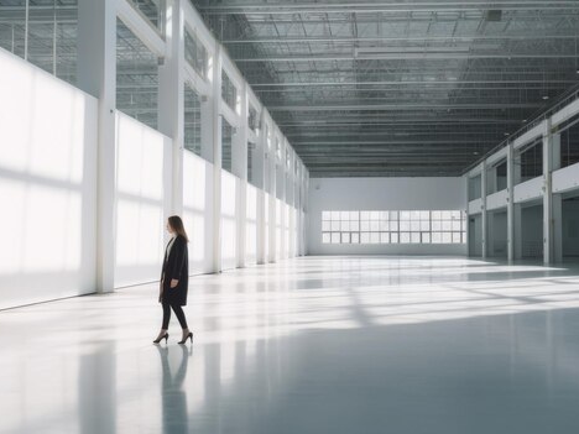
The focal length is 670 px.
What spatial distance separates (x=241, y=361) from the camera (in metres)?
7.94

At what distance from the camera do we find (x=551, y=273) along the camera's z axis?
29.2 m

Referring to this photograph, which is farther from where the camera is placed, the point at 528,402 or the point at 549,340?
the point at 549,340

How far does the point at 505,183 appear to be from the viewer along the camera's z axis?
6443 centimetres

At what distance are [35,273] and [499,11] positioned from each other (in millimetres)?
19258

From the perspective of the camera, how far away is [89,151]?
1755 cm

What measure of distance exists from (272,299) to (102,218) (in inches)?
202

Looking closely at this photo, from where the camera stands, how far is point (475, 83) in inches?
1521

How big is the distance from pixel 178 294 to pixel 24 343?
2304 mm

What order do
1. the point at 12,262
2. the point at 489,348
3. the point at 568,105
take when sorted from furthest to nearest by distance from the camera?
the point at 568,105 → the point at 12,262 → the point at 489,348

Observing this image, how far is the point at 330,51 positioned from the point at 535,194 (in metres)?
19.9

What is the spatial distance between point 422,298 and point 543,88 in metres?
25.2

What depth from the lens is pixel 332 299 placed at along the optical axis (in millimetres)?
16924

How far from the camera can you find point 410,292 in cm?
1919

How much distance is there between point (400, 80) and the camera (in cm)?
3694

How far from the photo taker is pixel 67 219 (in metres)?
16.2

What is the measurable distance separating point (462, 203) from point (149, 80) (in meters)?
43.7

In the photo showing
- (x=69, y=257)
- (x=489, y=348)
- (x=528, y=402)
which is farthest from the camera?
(x=69, y=257)

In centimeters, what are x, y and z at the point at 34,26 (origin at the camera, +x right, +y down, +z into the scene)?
(-1153, -860, 3027)

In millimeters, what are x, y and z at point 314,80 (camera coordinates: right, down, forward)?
(1441, -7746, 38400)

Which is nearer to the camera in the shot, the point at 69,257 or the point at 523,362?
the point at 523,362

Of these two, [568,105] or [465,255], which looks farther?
[465,255]

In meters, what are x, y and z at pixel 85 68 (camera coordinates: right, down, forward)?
(-5.35, -3.90, 17.64)
